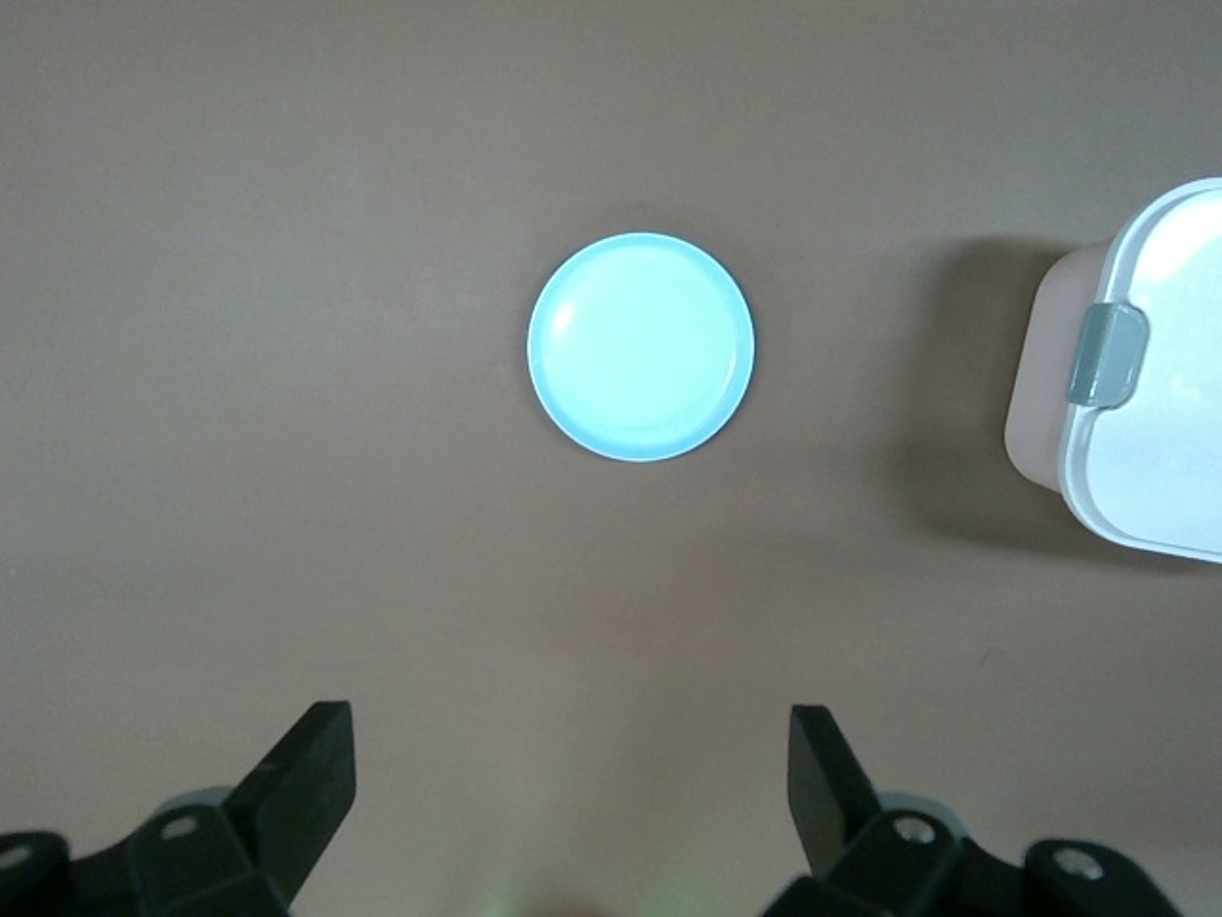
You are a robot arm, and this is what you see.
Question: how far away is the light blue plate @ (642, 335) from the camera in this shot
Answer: 614 millimetres

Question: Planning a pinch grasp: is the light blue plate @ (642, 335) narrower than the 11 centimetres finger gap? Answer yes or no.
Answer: No

